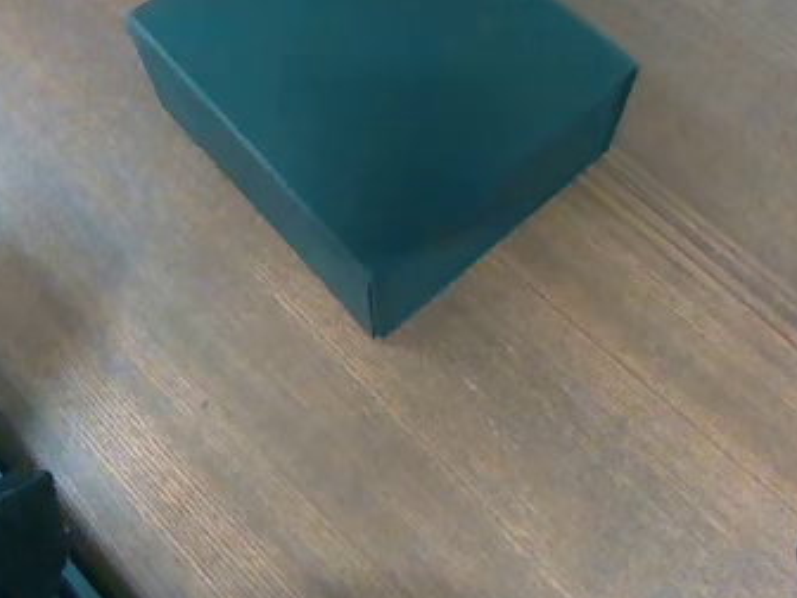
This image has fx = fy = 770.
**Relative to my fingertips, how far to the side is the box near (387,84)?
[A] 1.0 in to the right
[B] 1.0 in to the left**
B

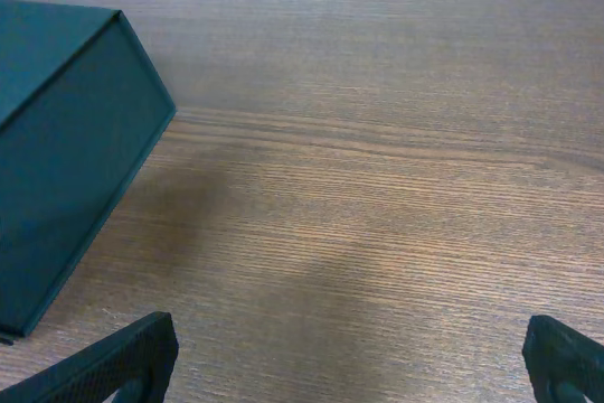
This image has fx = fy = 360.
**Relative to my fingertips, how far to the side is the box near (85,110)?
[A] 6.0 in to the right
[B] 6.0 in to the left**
B

